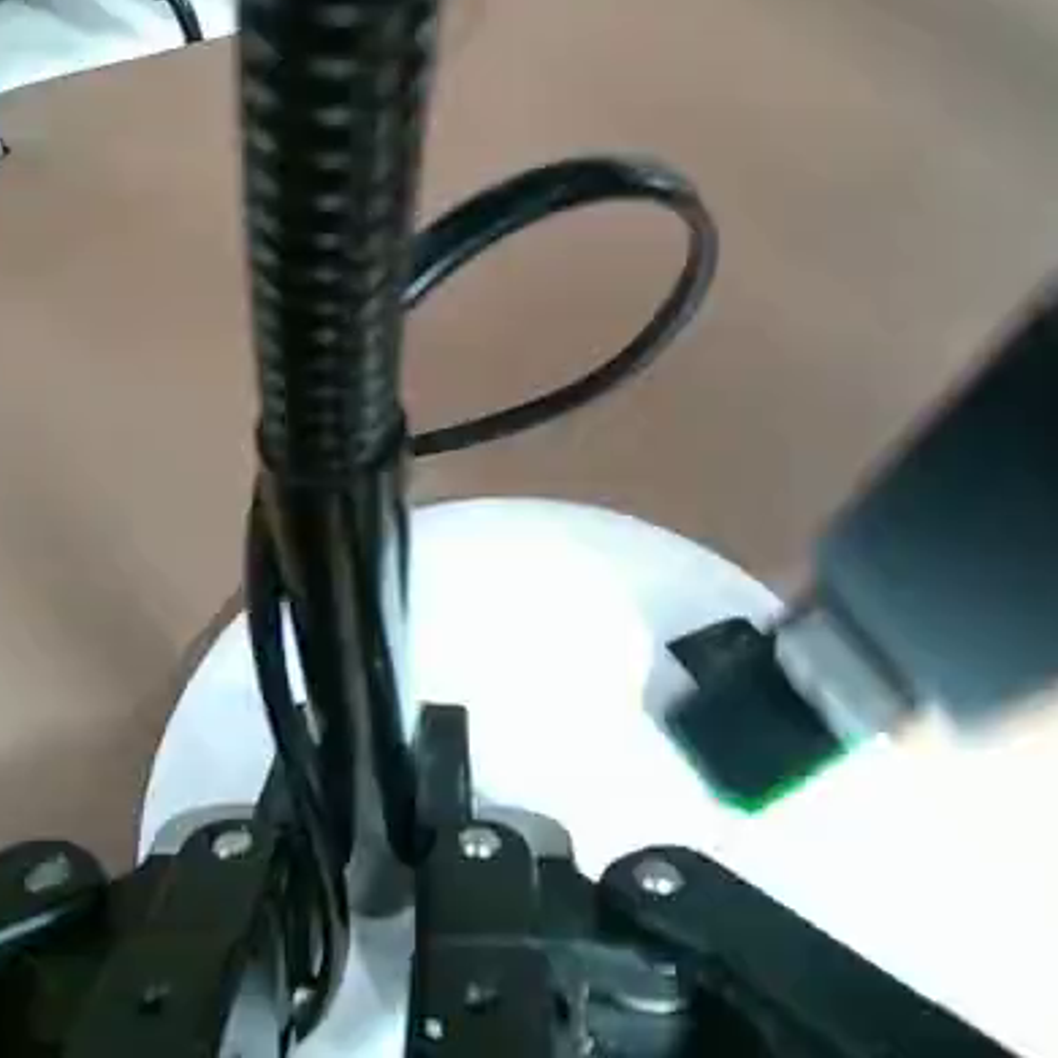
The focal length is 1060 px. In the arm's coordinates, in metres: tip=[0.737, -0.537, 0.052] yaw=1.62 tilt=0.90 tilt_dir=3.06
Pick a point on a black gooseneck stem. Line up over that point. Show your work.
Black gooseneck stem: pixel (329, 164)
Where the gripper would land: (359, 870)
Error right in the image ≈ -0.015 m
Error up in the image ≈ -0.021 m, after correcting for the viewing angle (in raw pixels, the point is above the landing spot)
Image right, in the arm's axes = (cos(yaw), sin(yaw)) = (cos(1.62), sin(1.62)) = (-0.049, 0.999)
Image up, in the arm's axes = (-sin(yaw), cos(yaw)) = (-0.999, -0.049)
Move = error right · image right + error up · image up = -0.015 · (-0.049, 0.999) + (-0.021) · (-0.999, -0.049) = (0.022, -0.014) m
New position = tip + move = (0.737, -0.537) + (0.022, -0.014) = (0.759, -0.551) m
Distance to move = √(0.022² + (-0.014)²) = 0.026 m
Lined up already (within 0.02 m)? 0.026 ≥ 0.02, so no
